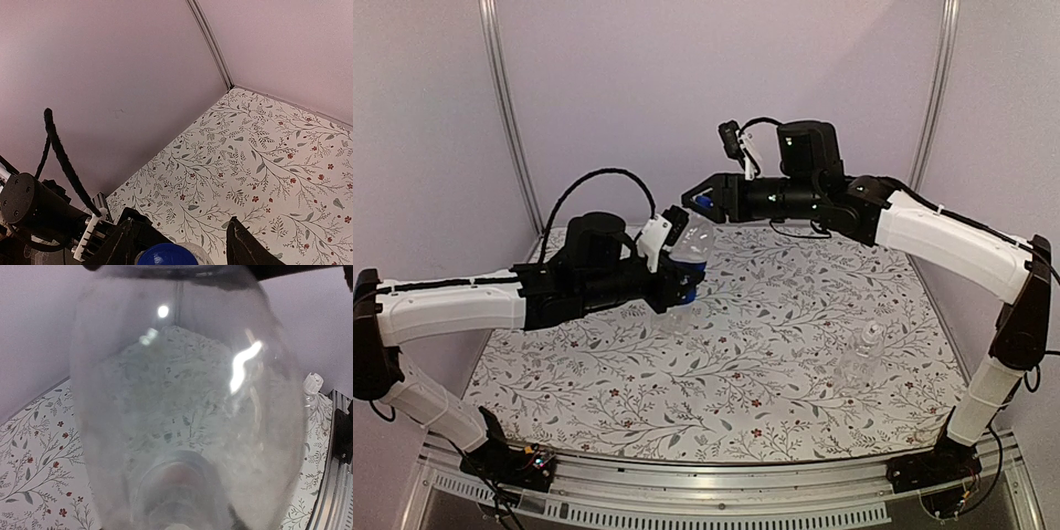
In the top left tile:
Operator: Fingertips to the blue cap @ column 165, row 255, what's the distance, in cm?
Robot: 2.3 centimetres
